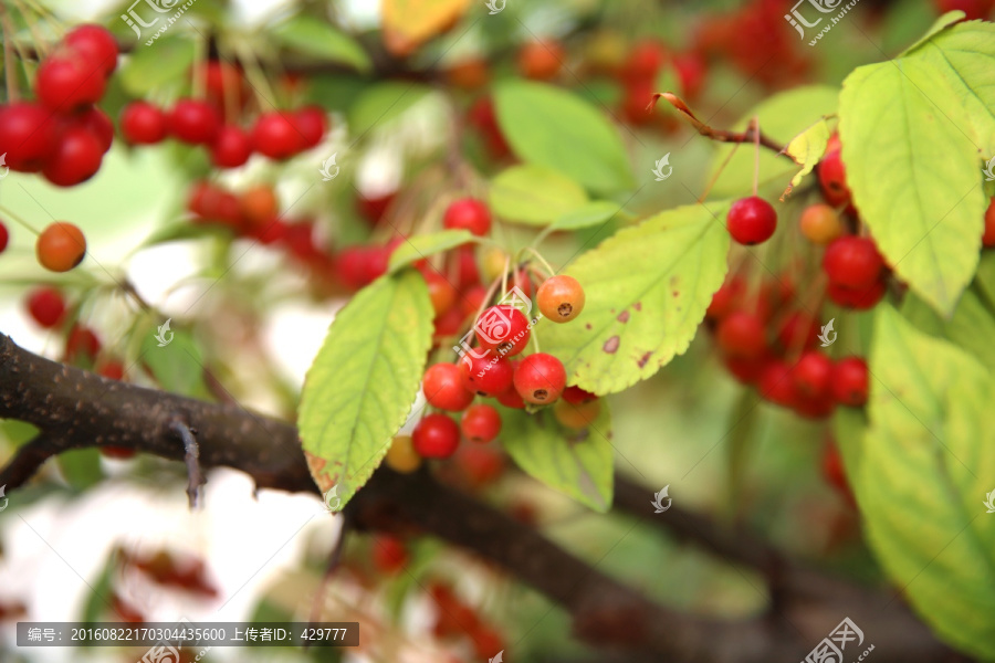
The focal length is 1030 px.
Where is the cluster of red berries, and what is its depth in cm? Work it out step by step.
Position in the image: (220, 132)
Endpoints: (121, 116), (326, 129)
Size in the image = sqrt((326 - 121)^2 + (129 - 116)^2) = 205 px
True size ≈ 4.1 cm
Depth = focal length * true size / size in the image = 1030 * 4.1 / 205 = 20.6 cm
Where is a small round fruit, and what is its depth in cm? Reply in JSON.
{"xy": [852, 262], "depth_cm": 15.1}
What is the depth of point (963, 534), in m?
0.178
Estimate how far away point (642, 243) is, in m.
0.147
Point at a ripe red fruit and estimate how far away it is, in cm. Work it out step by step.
Position in the image: (69, 83)
Endpoints: (34, 80), (106, 85)
Size in the image = sqrt((106 - 34)^2 + (85 - 80)^2) = 72 px
True size ≈ 1.1 cm
Depth = focal length * true size / size in the image = 1030 * 1.1 / 72 = 15.7 cm
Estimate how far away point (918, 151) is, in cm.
12.9
